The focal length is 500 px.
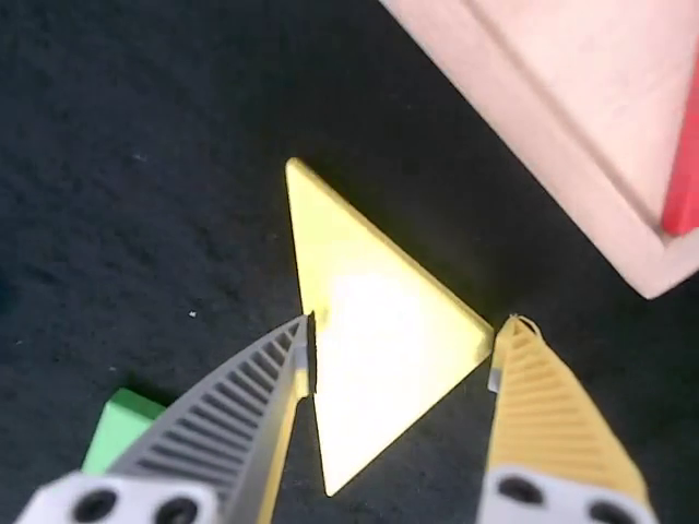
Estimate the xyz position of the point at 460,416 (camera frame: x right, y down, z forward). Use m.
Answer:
(0.035, 0.045, 0.140)

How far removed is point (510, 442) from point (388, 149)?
6.8cm

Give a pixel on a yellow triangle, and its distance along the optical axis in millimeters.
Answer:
(370, 350), 123 millimeters

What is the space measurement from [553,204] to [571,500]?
69 mm

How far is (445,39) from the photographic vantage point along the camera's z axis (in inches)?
4.21

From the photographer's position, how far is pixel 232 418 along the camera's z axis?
9.1cm

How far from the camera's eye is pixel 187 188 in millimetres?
126

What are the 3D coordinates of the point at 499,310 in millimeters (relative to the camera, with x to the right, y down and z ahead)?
(42, 14, 128)

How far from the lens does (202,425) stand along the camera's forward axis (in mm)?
89

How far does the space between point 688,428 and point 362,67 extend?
129 millimetres

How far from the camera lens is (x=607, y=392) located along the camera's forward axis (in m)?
0.133

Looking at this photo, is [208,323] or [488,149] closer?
[488,149]

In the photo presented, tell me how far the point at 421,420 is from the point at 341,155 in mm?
78

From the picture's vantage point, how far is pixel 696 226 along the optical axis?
110 mm

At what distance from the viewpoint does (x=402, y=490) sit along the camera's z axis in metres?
0.152

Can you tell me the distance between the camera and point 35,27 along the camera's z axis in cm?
11.6
